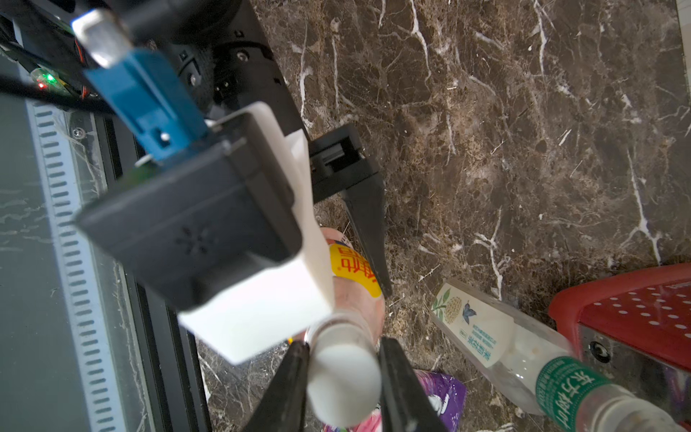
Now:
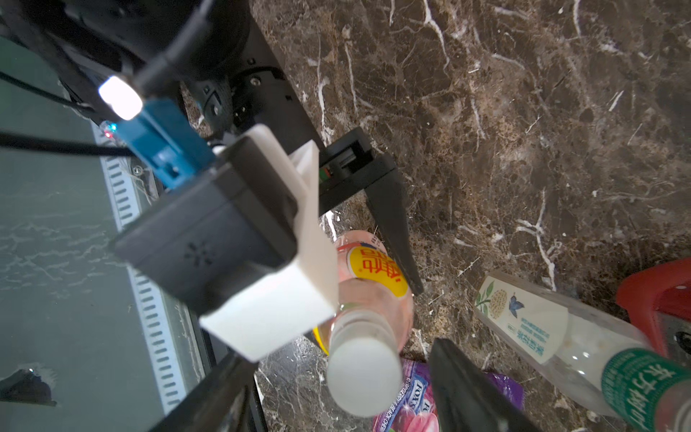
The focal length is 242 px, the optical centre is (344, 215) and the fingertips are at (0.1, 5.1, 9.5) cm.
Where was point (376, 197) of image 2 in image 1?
[358, 198]
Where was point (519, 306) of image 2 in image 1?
[471, 313]
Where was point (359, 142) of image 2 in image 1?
[350, 139]
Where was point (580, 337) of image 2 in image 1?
[521, 344]
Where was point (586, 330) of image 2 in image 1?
[526, 339]
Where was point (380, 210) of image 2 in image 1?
[360, 211]
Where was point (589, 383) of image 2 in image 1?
[524, 386]
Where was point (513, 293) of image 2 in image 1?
[467, 300]
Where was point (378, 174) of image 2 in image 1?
[362, 175]
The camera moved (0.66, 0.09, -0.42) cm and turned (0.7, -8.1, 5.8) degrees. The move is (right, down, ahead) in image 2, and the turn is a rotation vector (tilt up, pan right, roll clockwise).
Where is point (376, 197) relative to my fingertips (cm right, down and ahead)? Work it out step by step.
In image 1: (358, 198)
Lens distortion: small
With the camera's turn undone = (358, 198) rotated by (-0.7, 8.1, -5.8) degrees = (391, 198)
Parallax in x = 391 − 376 = 15 px
Pixels from centre = 391 − 344 = 47 px
Depth = (focal length × move right − pixels from centre × move ahead) / parallax = (242 × 0.66 − 47 × (-0.42)) / 15 = (159.72 − (-19.74)) / 15 = 179.46 / 15 = 12.0 cm
Right of the camera = (x − centre x) × depth / focal length = (376 − 344) × 12.0 / 242 = 1.6 cm
Down from the camera = (y − centre y) × depth / focal length = (197 − 215) × 12.0 / 242 = -0.9 cm
Offset = (right, down, depth) − fingertips = (1.6, -0.9, 12.0) − (0.1, 5.1, 9.5) = (1.5, -6.0, 2.5) cm
Would the fingertips close on that exact spot? no
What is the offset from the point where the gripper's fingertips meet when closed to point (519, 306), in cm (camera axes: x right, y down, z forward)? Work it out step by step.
In image 1: (471, 313)
Lens distortion: small
With the camera's turn undone = (471, 313) rotated by (-0.7, 8.1, -5.8) degrees = (530, 309)
Parallax in x = 530 − 519 = 11 px
Pixels from centre = 530 − 344 = 186 px
Depth = (focal length × move right − pixels from centre × move ahead) / parallax = (242 × 0.66 − 186 × (-0.42)) / 11 = (159.72 − (-78.12)) / 11 = 237.84 / 11 = 21.6 cm
Right of the camera ≈ 15.6 cm
Down from the camera ≈ 7.6 cm
Offset = (right, down, depth) − fingertips = (15.6, 7.6, 21.6) − (0.1, 5.1, 9.5) = (15.5, 2.5, 12.1) cm
Would the fingertips close on that exact spot? no
